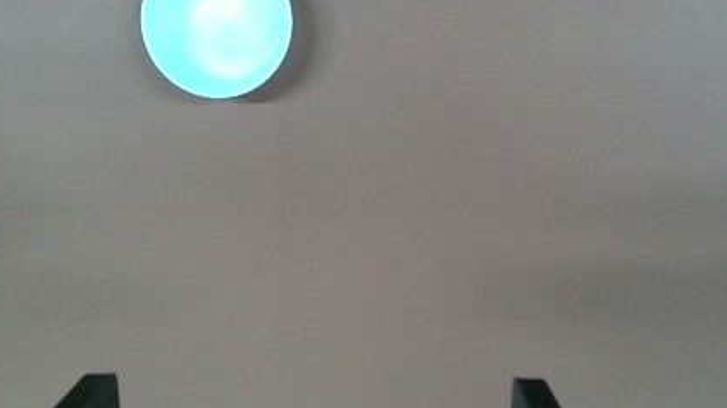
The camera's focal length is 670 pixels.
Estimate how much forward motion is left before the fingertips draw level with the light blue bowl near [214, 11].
Approximately 0.407 m.
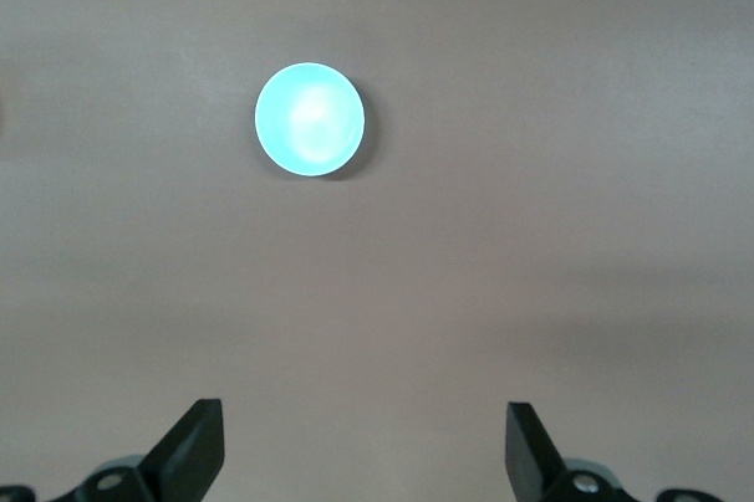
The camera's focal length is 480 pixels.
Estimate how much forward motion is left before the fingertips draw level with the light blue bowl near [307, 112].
Approximately 0.410 m.
